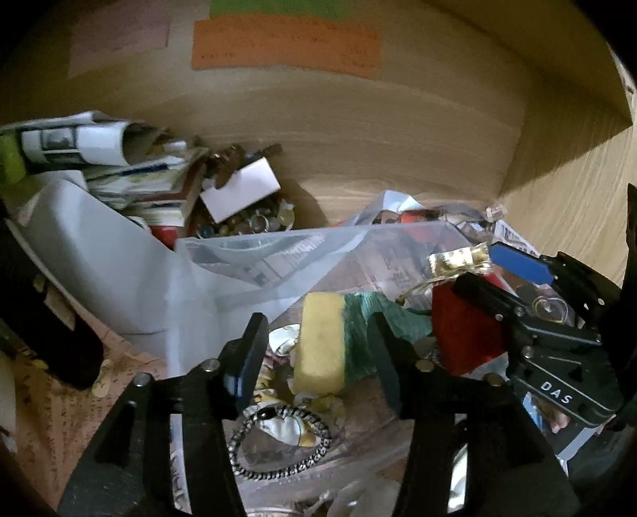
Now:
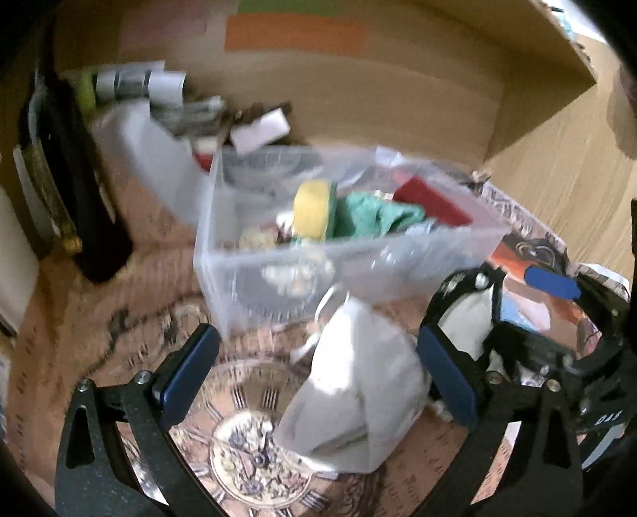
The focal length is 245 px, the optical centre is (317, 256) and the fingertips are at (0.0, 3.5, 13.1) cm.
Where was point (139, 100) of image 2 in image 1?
[69, 171]
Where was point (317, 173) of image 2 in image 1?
[317, 243]
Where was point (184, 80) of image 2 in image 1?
[123, 133]
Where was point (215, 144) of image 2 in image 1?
[180, 217]
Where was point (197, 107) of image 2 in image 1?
[151, 165]
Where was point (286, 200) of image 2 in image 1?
[278, 287]
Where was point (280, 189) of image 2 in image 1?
[270, 271]
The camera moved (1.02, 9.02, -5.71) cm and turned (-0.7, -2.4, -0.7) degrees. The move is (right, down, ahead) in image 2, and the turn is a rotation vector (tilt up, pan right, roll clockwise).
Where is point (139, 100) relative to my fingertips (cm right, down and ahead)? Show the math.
Match in image 1: (69, 171)
Lens distortion: too large to triangulate
Estimated depth ≈ 15.9 cm
Right of the camera ≈ -18.2 cm
Down from the camera ≈ -16.0 cm
From the fingertips = (right, down, depth) − fingertips = (-18.2, -16.0, 15.9) − (0.0, 3.5, 13.1) = (-18.2, -19.5, 2.8) cm
Between the fingers? no
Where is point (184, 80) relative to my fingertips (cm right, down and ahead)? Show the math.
Match in image 1: (123, 133)
Lens distortion: too large to triangulate
Estimated depth ≈ 16.6 cm
Right of the camera ≈ -13.2 cm
Down from the camera ≈ -17.4 cm
From the fingertips = (right, down, depth) − fingertips = (-13.2, -17.4, 16.6) − (0.0, 3.5, 13.1) = (-13.2, -20.9, 3.5) cm
Between the fingers? no
